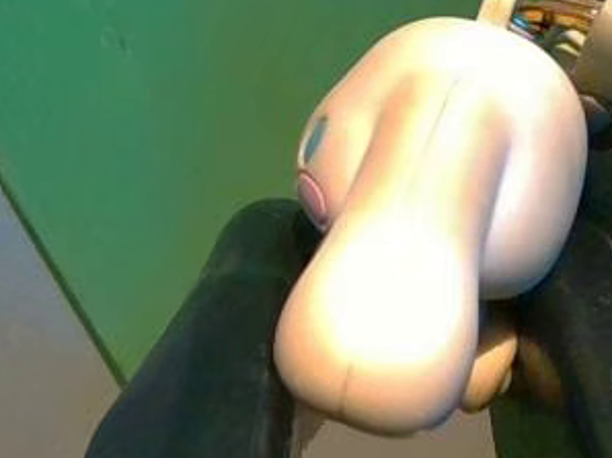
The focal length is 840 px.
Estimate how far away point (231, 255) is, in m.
0.086
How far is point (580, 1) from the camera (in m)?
0.093
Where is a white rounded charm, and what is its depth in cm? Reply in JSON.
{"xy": [444, 153], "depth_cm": 7.0}
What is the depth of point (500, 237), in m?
0.073
